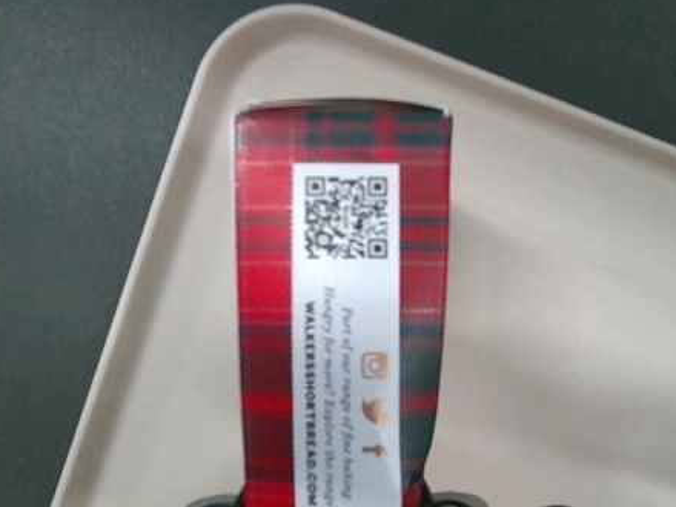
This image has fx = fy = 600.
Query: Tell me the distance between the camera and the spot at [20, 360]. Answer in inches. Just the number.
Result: 8
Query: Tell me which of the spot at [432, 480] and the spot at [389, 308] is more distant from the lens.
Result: spot at [432, 480]
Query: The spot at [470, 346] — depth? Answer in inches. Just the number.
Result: 8
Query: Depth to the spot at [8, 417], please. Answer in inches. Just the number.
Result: 8
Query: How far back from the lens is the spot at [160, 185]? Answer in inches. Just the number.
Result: 8
